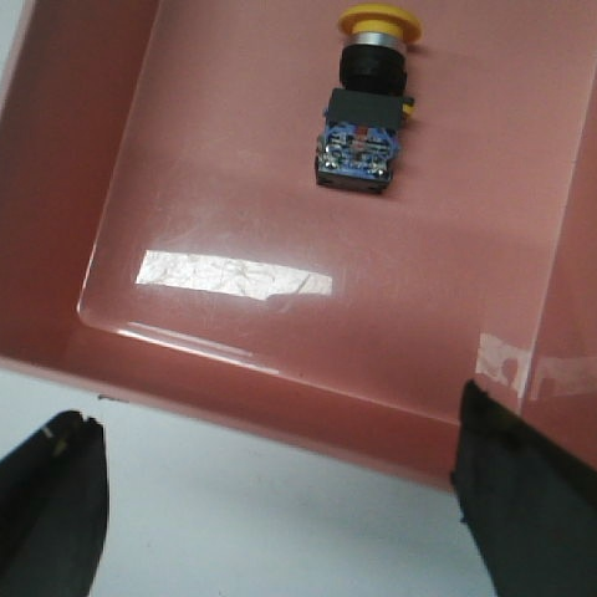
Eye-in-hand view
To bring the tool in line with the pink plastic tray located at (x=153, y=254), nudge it left.
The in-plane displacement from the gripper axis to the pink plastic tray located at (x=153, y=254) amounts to 59 millimeters to the left and 21 millimeters down.
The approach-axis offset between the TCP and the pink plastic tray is 187 millimeters.
